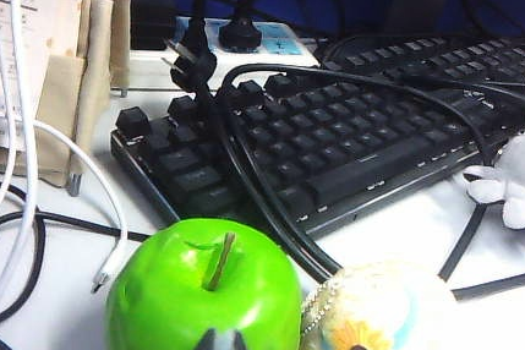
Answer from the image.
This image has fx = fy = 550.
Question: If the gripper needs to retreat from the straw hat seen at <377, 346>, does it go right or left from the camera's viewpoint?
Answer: Left.

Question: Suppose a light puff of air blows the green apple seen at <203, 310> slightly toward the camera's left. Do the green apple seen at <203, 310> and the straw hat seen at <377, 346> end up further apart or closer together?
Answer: Further apart.

